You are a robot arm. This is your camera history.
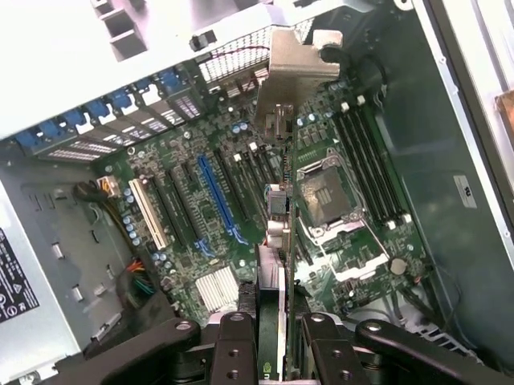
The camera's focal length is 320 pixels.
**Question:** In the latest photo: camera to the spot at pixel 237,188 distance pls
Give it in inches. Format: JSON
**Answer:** {"answer_in": 14.7}

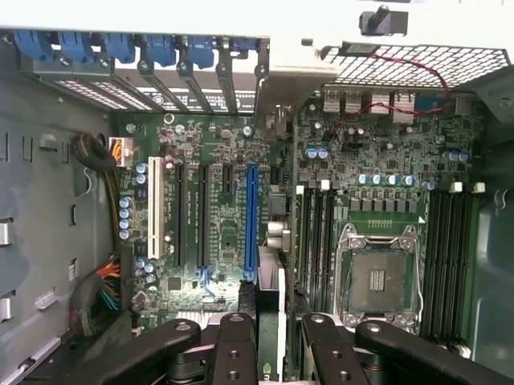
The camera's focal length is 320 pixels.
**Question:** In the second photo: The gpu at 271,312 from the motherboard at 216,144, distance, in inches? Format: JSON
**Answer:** {"answer_in": 7.0}

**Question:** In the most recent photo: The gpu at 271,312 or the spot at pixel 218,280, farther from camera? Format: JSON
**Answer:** {"answer": "spot at pixel 218,280"}

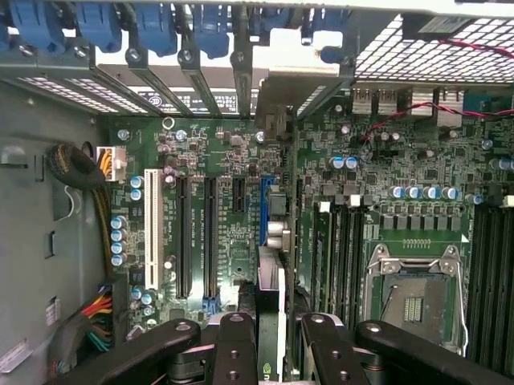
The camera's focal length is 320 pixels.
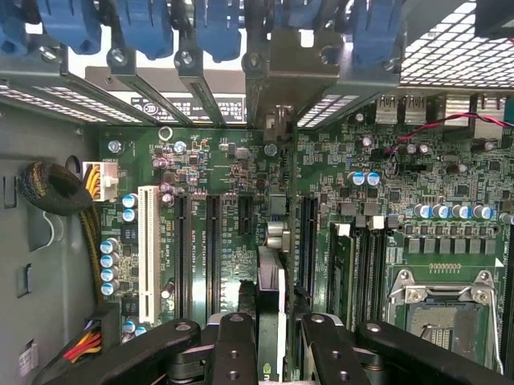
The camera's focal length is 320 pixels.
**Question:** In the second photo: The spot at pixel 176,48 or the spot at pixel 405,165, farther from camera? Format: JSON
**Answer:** {"answer": "spot at pixel 405,165"}

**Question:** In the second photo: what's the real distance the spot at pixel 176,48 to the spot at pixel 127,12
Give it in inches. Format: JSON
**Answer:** {"answer_in": 1.5}

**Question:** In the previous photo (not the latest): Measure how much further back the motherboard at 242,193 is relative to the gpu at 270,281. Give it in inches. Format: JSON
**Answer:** {"answer_in": 3.7}

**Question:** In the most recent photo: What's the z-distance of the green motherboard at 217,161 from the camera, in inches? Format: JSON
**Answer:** {"answer_in": 8.1}

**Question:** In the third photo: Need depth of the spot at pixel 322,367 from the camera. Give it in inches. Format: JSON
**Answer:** {"answer_in": 3.1}

